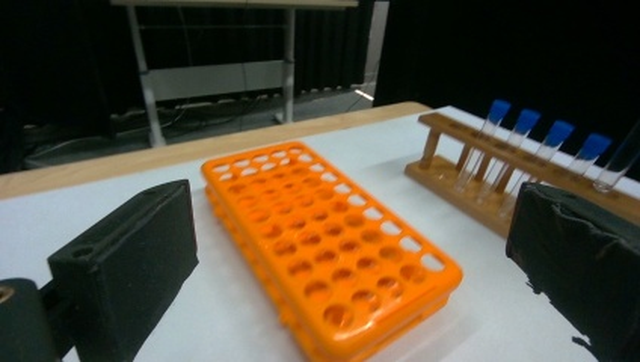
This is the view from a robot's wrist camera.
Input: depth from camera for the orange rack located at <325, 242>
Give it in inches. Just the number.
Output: 10.1
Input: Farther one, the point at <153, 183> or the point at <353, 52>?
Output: point at <353, 52>
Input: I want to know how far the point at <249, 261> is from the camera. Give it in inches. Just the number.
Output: 10.9
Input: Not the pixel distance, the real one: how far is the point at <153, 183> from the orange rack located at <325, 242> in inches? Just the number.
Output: 9.7
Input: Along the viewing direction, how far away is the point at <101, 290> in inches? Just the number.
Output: 2.3
